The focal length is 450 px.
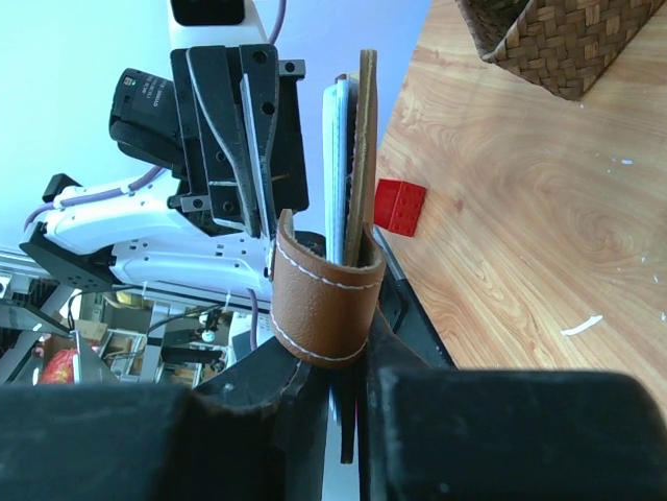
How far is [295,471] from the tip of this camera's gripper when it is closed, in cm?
8.8

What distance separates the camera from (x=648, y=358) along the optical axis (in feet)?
0.737

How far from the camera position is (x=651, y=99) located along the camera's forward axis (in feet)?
0.845

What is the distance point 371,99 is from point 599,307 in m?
0.236

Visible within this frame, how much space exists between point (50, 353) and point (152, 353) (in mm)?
4640

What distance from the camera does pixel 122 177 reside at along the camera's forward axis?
0.802m

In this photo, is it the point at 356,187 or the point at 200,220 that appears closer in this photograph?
the point at 356,187

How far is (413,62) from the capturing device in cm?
70.3

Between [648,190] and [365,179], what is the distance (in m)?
0.231

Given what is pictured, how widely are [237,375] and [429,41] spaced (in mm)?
677

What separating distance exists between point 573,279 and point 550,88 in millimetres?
141

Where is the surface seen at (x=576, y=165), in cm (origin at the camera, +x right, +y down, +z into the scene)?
(17.3, -6.0, 30.6)

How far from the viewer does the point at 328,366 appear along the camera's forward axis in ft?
0.313

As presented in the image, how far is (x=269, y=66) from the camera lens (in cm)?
25.8

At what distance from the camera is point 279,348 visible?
9.6 centimetres

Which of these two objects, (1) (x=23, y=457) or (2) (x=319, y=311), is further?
(2) (x=319, y=311)

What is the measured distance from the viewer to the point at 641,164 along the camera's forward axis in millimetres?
254

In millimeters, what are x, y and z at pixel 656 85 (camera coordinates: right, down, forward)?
(196, -100, 256)

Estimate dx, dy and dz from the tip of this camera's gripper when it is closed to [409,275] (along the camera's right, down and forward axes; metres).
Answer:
(0.089, 0.013, 0.392)

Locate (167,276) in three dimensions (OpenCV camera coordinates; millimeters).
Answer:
(-204, 31, 564)

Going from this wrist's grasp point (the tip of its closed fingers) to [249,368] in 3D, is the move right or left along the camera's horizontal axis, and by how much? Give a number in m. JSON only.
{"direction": "left", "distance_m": 0.019}

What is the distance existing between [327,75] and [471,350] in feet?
1.810

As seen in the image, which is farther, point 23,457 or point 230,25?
point 230,25

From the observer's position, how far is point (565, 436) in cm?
3.1

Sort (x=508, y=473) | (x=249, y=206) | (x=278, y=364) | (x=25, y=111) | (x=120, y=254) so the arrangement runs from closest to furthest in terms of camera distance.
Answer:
1. (x=508, y=473)
2. (x=278, y=364)
3. (x=249, y=206)
4. (x=120, y=254)
5. (x=25, y=111)

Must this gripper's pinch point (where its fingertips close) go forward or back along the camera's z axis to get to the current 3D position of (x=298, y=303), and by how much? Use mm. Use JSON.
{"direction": "back", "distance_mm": 58}

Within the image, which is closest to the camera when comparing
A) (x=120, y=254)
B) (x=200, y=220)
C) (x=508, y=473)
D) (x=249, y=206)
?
(x=508, y=473)
